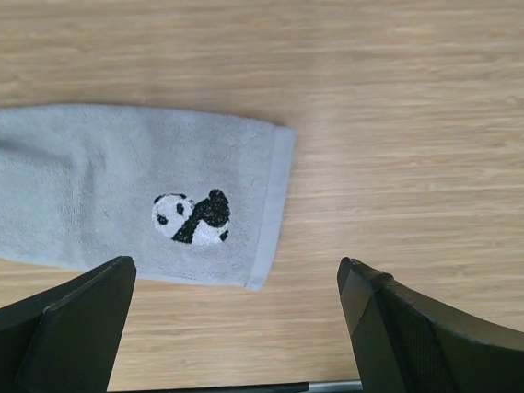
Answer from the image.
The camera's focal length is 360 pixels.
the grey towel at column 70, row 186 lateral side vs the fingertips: Left
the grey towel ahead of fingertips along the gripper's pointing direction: 0.12 m
